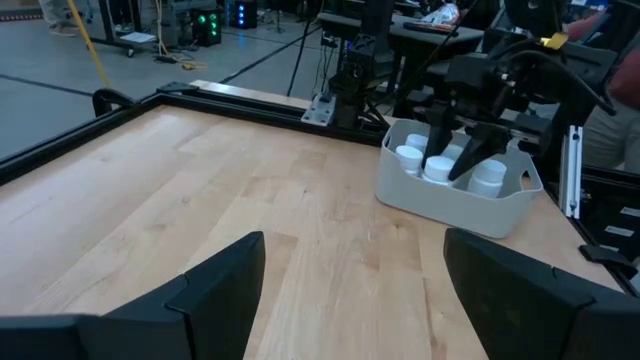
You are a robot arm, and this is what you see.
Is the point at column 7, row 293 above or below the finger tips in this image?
Below
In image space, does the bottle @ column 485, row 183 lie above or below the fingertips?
Above
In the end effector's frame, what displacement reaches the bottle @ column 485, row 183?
Right by 0.200 m / down by 0.087 m / forward by 0.298 m
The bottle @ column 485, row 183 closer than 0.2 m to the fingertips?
Nope
